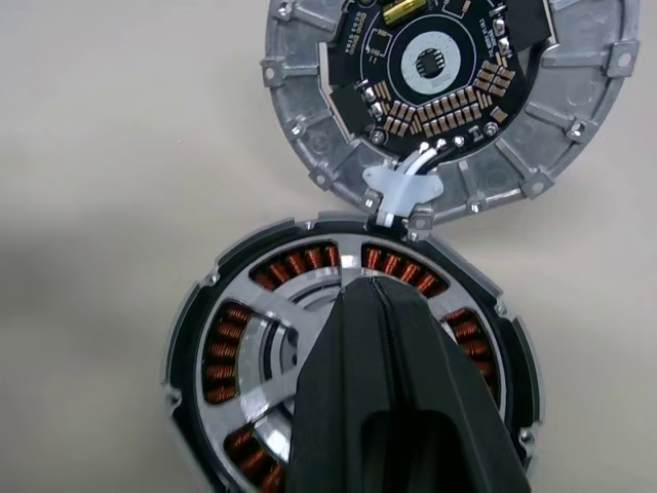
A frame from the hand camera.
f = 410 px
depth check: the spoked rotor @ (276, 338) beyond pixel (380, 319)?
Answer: Yes
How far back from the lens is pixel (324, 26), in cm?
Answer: It's 10.8 centimeters away.
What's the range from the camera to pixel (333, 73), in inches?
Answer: 4.5 inches or so.
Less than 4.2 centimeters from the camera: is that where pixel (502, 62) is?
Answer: No
